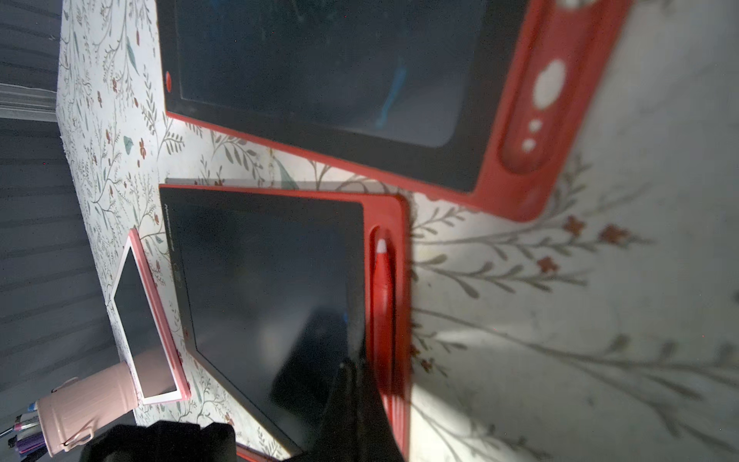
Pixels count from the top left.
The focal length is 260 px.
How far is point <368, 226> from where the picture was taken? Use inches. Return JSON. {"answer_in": 3.4}
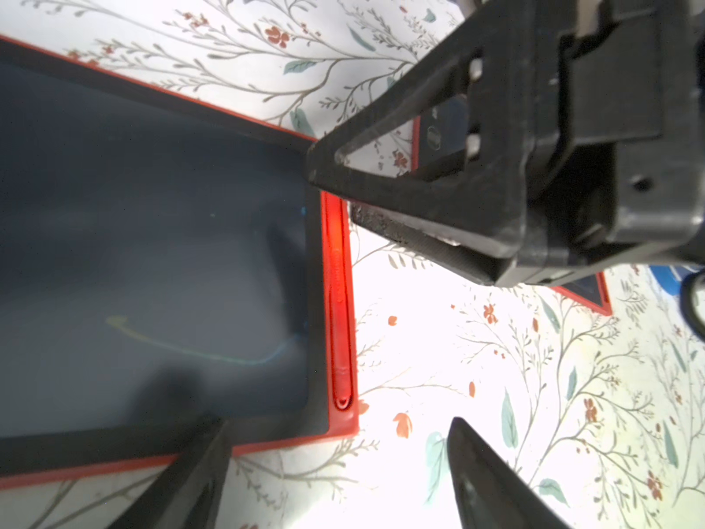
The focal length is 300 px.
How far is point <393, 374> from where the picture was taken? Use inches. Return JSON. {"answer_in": 5.9}
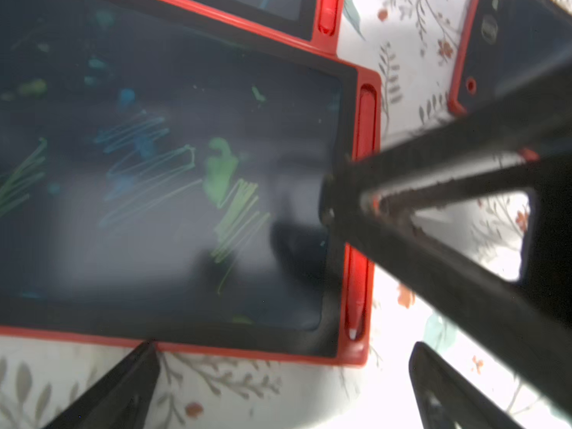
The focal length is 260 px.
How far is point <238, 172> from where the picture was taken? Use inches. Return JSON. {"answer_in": 4.4}
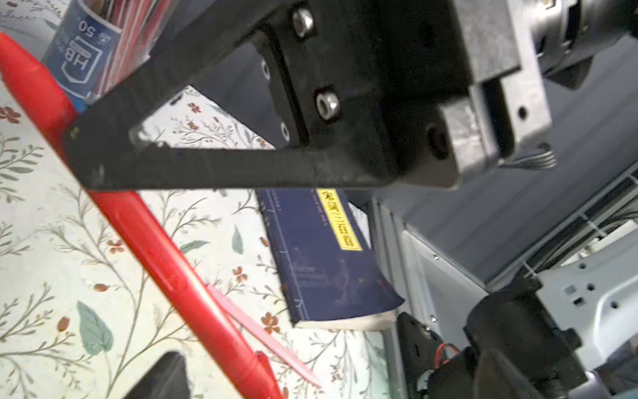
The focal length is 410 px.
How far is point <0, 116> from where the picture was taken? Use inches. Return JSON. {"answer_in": 11.6}
